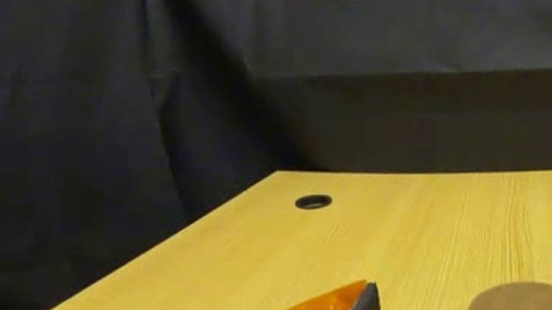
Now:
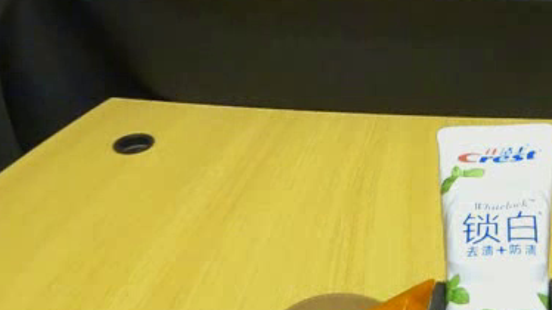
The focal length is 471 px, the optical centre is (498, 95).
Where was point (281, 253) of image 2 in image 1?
[469, 262]
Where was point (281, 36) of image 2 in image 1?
[433, 110]
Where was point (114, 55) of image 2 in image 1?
[279, 133]
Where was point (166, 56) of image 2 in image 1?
[330, 131]
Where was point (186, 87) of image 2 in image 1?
[354, 157]
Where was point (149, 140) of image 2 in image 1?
[327, 199]
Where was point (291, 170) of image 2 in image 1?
[460, 211]
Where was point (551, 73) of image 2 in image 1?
out of view
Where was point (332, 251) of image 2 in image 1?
[510, 258]
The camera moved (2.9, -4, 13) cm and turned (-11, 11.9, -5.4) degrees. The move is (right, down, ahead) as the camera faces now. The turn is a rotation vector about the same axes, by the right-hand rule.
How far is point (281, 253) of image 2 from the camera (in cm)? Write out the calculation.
In image 1: (469, 262)
Lens distortion: too large to triangulate
Depth by eye: about 29.9 cm
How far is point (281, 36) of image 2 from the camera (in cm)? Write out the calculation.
In image 1: (433, 110)
Lens distortion: too large to triangulate
Depth by eye: about 52.1 cm
